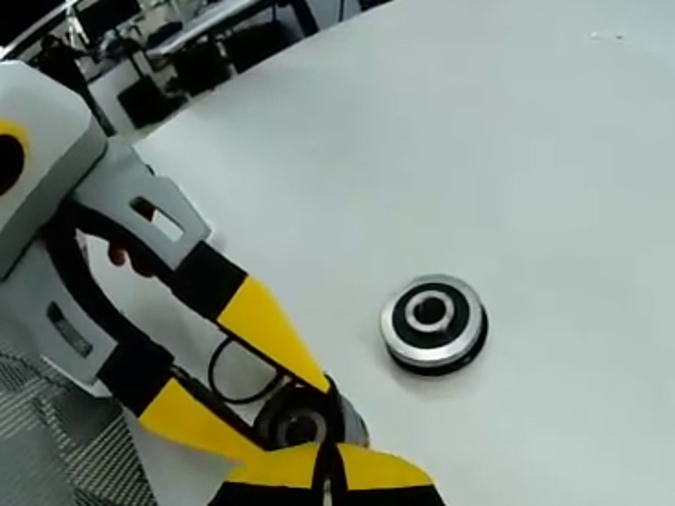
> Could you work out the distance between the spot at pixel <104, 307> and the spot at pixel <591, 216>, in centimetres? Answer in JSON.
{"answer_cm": 23.3}
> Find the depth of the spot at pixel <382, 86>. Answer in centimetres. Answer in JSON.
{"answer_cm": 35.5}
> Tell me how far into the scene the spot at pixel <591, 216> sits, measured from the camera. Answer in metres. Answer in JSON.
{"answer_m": 0.175}
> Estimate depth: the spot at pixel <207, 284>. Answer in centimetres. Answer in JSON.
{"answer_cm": 12.8}
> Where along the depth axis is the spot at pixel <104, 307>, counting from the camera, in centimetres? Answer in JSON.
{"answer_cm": 12.6}
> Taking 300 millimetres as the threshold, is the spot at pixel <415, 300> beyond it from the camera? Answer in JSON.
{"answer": false}
